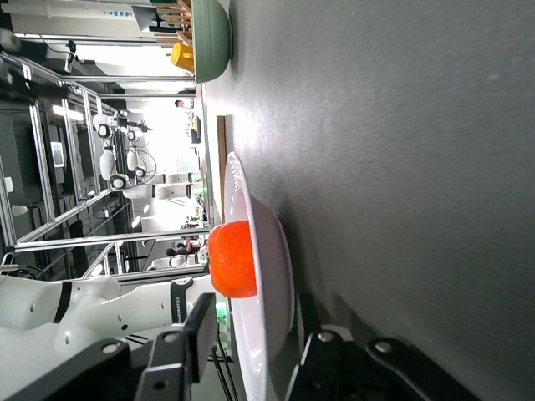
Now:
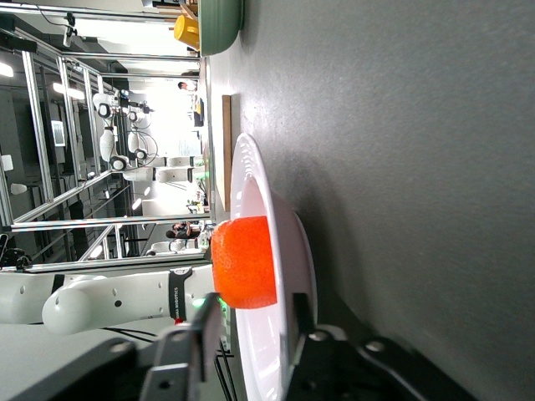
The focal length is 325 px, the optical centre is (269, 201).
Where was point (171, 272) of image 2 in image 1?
[173, 283]
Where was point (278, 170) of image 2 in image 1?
[263, 182]
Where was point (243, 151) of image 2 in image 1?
[232, 167]
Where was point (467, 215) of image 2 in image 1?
[368, 204]
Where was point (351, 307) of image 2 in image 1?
[315, 283]
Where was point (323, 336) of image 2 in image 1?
on the gripper
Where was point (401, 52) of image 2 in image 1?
[332, 95]
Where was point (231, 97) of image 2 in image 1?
[225, 117]
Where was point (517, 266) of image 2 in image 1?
[389, 232]
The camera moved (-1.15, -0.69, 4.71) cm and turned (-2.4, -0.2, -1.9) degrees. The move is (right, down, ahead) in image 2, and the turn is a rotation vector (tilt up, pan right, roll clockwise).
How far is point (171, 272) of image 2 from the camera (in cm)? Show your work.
Match in image 1: (173, 283)
Lens distortion: small
With the camera's turn undone = (173, 283) rotated by (2.4, 0.2, 1.9) degrees = (173, 265)
Shift in y = 265 - 272 = -7 px, too small to triangulate
Estimated depth: about 77.8 cm
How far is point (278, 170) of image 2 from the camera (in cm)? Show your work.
Match in image 1: (263, 182)
Lens distortion: small
With the camera's turn undone = (263, 182) rotated by (2.4, 0.2, 1.9) degrees = (265, 168)
Shift in x = 265 - 278 = -13 px
Pixels from centre = 265 - 269 = -4 px
Depth = (focal length * move right - pixels from centre * move ahead) / shift = (325 * (-1.15) - (-4) * 4.71) / (-13) = (-373.75 - (-18.84)) / (-13) = -354.91 / (-13) = 27.3 cm
